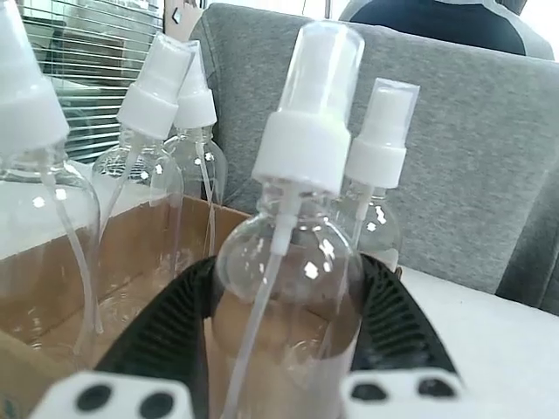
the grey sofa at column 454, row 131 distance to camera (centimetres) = 31.1
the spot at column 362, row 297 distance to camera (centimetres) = 11.6
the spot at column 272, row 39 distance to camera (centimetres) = 36.0
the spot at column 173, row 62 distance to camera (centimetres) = 16.5
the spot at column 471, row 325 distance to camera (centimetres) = 28.1
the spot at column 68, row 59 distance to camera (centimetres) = 99.1
